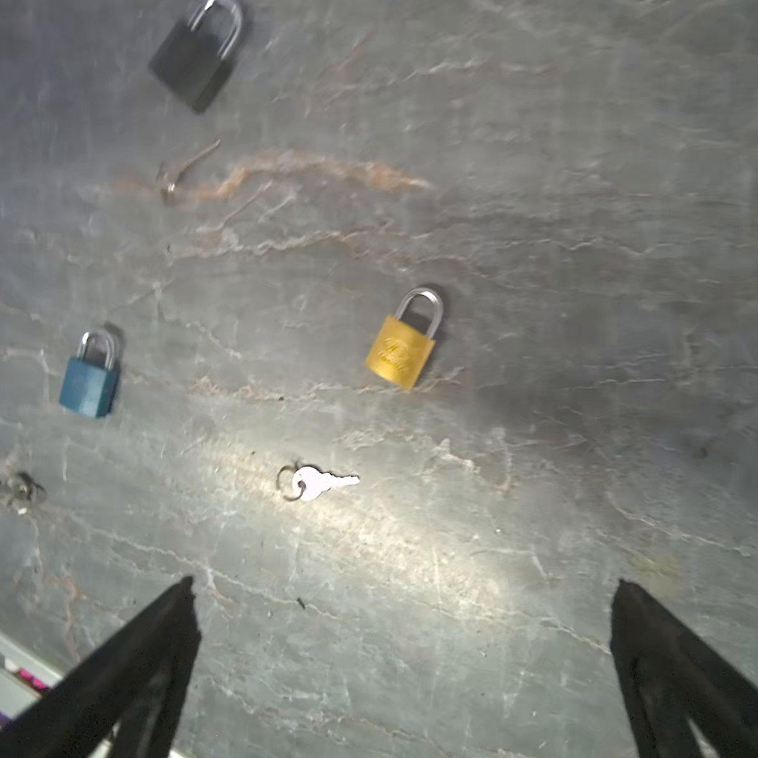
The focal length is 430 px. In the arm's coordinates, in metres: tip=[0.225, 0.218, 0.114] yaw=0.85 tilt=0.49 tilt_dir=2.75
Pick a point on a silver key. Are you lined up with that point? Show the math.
Silver key: pixel (318, 484)
Going straight down, the gripper lands at: (436, 479)
Offset right in the picture ≈ -0.058 m
Offset up in the picture ≈ -0.005 m
Picture right, in the arm's axes = (cos(yaw), sin(yaw)) = (cos(0.85), sin(0.85)) = (0.660, 0.751)
Picture up, in the arm's axes = (-sin(yaw), cos(yaw)) = (-0.751, 0.660)
Move = offset right × picture right + offset up × picture up = -0.058 × (0.660, 0.751) + (-0.005) × (-0.751, 0.660) = (-0.035, -0.047) m
Goal = tip + move = (0.225, 0.218) + (-0.035, -0.047) = (0.190, 0.171) m
Distance to move = √((-0.035)² + (-0.047)²) = 0.059 m
Lined up (within 0.02 m)? 0.059 ≥ 0.02, so no
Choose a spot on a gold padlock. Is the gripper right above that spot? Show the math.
Gold padlock: pixel (403, 348)
Going straight down, the gripper lands at: (436, 479)
Offset right in the picture ≈ -0.014 m
Offset up in the picture ≈ 0.057 m
Picture right, in the arm's axes = (cos(yaw), sin(yaw)) = (cos(0.85), sin(0.85)) = (0.660, 0.751)
Picture up, in the arm's axes = (-sin(yaw), cos(yaw)) = (-0.751, 0.660)
Move = offset right × picture right + offset up × picture up = -0.014 × (0.660, 0.751) + 0.057 × (-0.751, 0.660) = (-0.052, 0.027) m
Goal = tip + move = (0.225, 0.218) + (-0.052, 0.027) = (0.173, 0.245) m
Distance to move = √((-0.052)² + 0.027²) = 0.059 m
Lined up (within 0.02 m)? 0.059 ≥ 0.02, so no
